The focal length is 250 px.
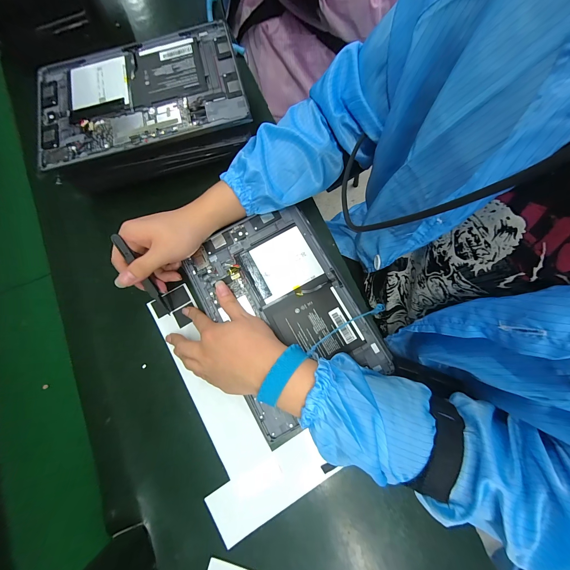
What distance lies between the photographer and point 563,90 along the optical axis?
0.13 metres

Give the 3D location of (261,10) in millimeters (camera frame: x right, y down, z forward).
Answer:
(-48, -564, 508)

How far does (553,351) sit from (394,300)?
0.20 metres

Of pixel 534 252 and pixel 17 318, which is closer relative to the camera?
pixel 534 252

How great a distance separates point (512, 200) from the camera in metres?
0.17

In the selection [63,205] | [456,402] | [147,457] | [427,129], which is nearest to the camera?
[427,129]

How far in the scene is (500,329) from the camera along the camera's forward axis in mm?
180

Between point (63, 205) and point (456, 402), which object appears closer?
point (456, 402)

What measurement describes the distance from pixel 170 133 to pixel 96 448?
15.46 inches

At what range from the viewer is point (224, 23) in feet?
1.07

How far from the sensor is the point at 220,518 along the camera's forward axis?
0.28 meters

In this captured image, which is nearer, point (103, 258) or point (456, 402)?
point (456, 402)

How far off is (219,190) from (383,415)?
0.29m

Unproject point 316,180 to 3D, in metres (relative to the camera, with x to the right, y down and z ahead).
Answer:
(0.040, -0.134, 0.317)

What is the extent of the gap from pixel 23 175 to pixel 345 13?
1.911 feet

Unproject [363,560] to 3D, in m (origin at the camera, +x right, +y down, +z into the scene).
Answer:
(0.087, 0.307, 0.276)

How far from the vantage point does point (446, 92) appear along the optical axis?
181 millimetres

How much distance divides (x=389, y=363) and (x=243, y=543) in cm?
26.3

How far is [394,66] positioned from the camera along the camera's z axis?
22.5cm

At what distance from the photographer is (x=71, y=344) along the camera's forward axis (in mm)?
353

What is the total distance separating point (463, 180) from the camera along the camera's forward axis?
7.51 inches

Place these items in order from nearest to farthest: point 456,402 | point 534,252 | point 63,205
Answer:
point 534,252 → point 456,402 → point 63,205

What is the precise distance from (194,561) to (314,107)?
0.54 meters
